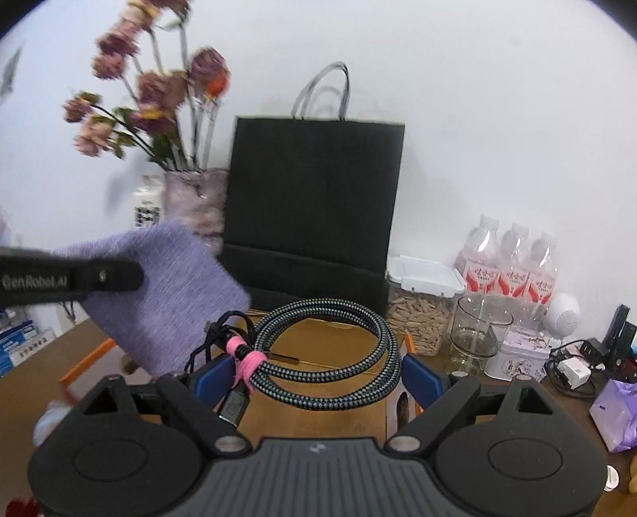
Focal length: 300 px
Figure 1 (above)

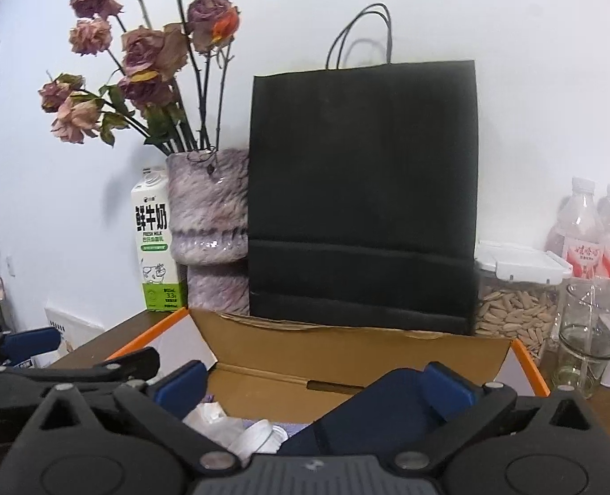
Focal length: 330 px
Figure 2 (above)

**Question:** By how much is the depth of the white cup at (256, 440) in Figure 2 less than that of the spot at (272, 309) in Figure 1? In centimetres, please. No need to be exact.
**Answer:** 29 cm.

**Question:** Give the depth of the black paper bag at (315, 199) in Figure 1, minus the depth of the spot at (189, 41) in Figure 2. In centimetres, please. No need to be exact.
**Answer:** 9 cm.

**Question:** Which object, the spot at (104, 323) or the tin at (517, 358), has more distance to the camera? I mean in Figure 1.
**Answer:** The tin at (517, 358).

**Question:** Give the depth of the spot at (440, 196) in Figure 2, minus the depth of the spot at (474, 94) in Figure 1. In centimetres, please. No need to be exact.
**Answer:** -7 cm.

